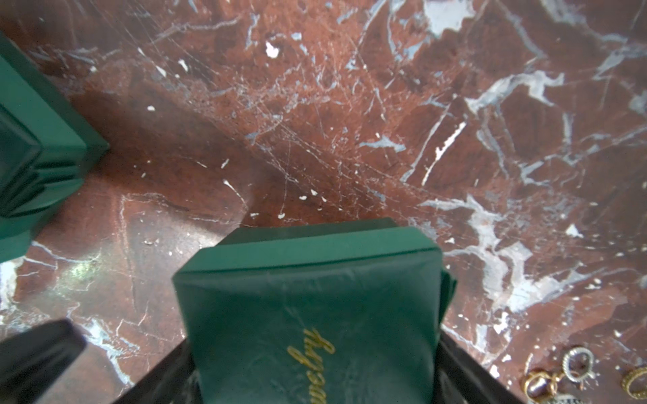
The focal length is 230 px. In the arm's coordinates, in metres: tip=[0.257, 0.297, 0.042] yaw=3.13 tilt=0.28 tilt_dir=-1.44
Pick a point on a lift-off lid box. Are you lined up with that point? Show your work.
Lift-off lid box: at (307, 301)
Going straight down, the gripper lands at: (317, 332)
Gap right in the image: about -0.003 m
Gap up in the image: about 0.027 m
Image right, in the arm's axes = (cos(yaw), sin(yaw)) = (cos(3.13), sin(3.13)) = (-1.000, 0.012)
Image up, in the arm's axes = (-sin(yaw), cos(yaw)) = (-0.012, -1.000)
Move = gap right * image right + gap up * image up = -0.003 * (-1.000, 0.012) + 0.027 * (-0.012, -1.000) = (0.003, -0.027) m
Goal = tip + move = (0.257, 0.297) + (0.003, -0.027) = (0.260, 0.270) m
Distance to move = sqrt(0.003^2 + (-0.027)^2) = 0.027 m
Lined up (within 0.02 m)? 0.027 >= 0.02, so no
